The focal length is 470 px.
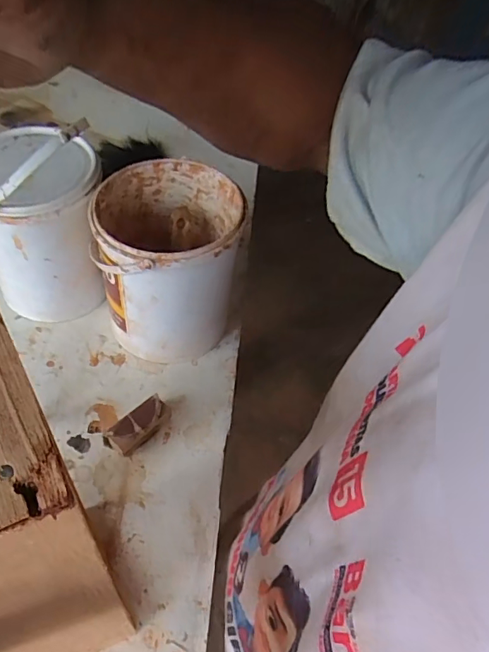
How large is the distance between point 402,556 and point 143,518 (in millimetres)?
378

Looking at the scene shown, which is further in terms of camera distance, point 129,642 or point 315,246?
point 315,246

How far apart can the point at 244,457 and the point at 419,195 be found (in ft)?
4.699

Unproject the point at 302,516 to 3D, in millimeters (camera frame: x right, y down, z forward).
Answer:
(36, 135, 311)

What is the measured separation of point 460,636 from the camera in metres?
0.160

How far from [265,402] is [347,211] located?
142.3cm

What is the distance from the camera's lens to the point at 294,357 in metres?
1.799

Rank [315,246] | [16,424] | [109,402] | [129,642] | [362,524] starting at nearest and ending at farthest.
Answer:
1. [16,424]
2. [362,524]
3. [129,642]
4. [109,402]
5. [315,246]

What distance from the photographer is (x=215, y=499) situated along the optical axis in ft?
1.734

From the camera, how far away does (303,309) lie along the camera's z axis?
5.886 ft

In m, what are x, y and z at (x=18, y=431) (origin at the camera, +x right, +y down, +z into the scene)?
(-0.080, 0.038, 0.148)

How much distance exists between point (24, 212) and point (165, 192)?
0.192 metres

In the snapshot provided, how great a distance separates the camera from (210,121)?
11.88 inches

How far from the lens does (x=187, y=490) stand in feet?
1.738

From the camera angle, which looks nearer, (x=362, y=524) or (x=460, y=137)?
(x=362, y=524)

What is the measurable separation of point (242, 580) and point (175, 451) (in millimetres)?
195

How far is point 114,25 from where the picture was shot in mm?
203

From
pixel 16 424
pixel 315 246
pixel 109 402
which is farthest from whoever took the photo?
pixel 315 246

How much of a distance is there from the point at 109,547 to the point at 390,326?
1.209 ft

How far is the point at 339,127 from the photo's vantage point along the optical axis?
335 mm

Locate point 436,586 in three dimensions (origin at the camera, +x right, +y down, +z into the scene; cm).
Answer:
(7.0, 10.0, 17.5)

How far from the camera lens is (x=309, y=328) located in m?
1.810

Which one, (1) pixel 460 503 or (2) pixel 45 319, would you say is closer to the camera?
(1) pixel 460 503
